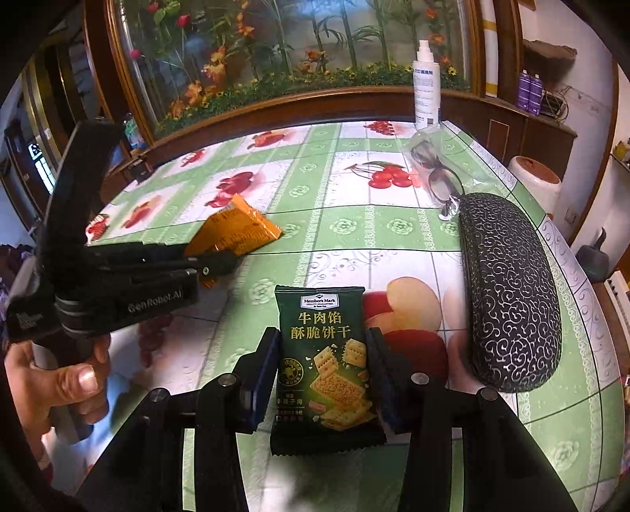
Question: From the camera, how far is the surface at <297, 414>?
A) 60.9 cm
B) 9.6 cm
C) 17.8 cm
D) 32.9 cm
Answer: B

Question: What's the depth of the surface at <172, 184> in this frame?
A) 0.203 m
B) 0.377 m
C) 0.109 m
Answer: B

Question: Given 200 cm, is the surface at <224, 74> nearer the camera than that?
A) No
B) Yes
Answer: B

